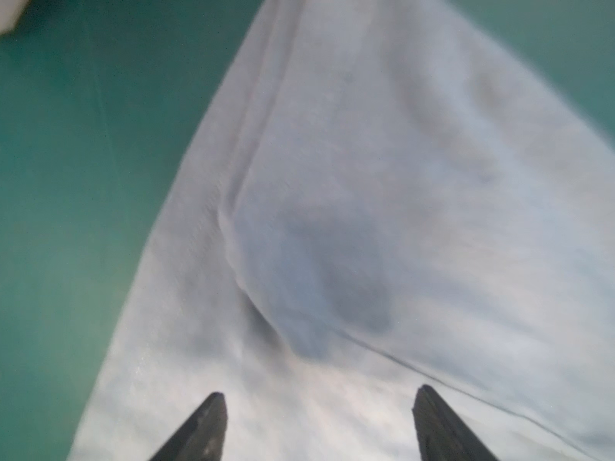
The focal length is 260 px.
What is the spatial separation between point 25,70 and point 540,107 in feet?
0.68

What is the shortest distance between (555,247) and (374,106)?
10.2cm

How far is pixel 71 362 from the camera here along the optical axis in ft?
0.37

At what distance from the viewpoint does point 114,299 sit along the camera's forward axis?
0.365ft

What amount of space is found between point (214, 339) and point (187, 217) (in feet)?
0.17

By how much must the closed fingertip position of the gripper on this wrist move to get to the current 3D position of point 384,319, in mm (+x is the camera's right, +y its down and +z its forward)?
(32, -16, 24)

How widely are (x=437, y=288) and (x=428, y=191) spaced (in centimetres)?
4.2

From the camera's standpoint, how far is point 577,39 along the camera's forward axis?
4.33 inches

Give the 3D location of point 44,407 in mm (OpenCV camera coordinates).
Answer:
(-114, 72, 114)

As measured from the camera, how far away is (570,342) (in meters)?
0.12

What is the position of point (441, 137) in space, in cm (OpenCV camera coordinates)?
(5.7, -3.6, 10.7)

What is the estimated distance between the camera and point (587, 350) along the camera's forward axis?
0.12 metres

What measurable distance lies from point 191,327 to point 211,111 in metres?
0.09

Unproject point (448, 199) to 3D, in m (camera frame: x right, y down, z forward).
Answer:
(0.062, -0.012, 0.110)

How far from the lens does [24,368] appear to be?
4.42 inches

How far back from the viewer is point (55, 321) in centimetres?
11.1

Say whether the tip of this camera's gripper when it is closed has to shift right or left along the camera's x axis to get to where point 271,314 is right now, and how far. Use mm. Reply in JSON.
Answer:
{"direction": "left", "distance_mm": 19}

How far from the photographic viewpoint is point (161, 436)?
0.12 m

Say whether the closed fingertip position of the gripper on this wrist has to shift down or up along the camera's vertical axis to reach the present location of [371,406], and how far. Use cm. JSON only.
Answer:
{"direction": "down", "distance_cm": 2.5}

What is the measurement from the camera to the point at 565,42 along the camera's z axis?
0.11 meters

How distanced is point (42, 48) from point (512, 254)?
205mm

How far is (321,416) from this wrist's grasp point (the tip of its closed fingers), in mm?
39
